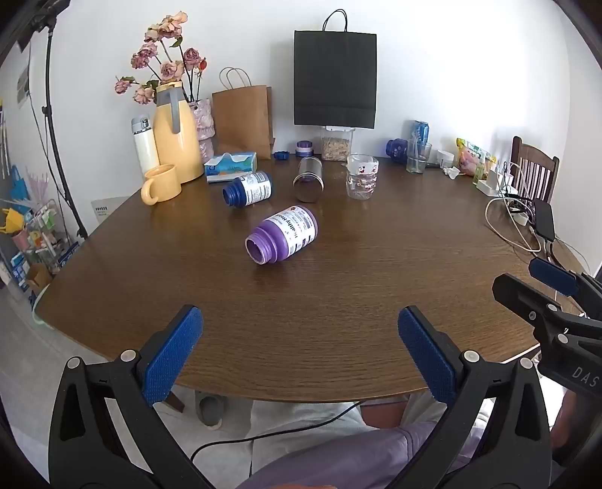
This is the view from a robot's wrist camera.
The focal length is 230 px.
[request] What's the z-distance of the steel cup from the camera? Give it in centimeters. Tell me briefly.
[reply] Estimated at 46.1cm.
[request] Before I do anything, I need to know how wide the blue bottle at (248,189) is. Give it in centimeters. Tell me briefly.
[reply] The blue bottle at (248,189): about 6.1cm.
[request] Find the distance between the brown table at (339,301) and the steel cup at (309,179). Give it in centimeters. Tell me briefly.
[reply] They're about 27.0cm apart.
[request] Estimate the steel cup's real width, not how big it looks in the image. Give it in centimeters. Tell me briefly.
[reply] Something like 6.0cm.
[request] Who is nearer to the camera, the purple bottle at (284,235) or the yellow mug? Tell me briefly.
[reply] The nearer one is the purple bottle.
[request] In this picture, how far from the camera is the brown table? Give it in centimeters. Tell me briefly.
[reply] Depth: 28.1cm.
